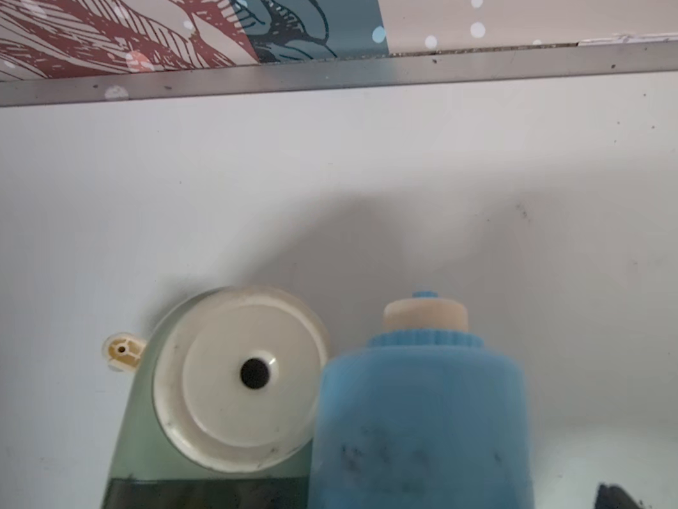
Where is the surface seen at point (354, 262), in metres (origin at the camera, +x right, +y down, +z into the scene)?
(0.009, 0.004, 0.208)

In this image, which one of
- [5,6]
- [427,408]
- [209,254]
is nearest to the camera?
[427,408]

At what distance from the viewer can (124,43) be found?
32.0cm

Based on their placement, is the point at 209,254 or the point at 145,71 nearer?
the point at 209,254

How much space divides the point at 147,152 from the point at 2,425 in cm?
14.0

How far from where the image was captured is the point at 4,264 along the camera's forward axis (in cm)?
27.5

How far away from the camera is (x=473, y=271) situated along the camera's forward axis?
18.7 cm

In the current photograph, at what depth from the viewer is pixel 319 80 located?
0.911ft

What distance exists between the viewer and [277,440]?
128 mm

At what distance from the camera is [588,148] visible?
0.19 m

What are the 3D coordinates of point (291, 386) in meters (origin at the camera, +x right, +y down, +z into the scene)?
(-0.013, 0.037, 0.134)

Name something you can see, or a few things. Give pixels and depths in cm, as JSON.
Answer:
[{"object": "pale green pencil sharpener", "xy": [138, 449], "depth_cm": 12.6}, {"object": "blue pencil sharpener", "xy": [421, 483], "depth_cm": 8.8}]

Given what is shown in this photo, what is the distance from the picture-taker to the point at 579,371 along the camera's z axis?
0.16 metres

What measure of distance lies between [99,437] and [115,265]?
3.07 inches

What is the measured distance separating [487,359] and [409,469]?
2.9cm

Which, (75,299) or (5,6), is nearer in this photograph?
(75,299)

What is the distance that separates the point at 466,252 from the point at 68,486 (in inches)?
7.74

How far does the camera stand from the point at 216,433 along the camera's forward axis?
0.12m
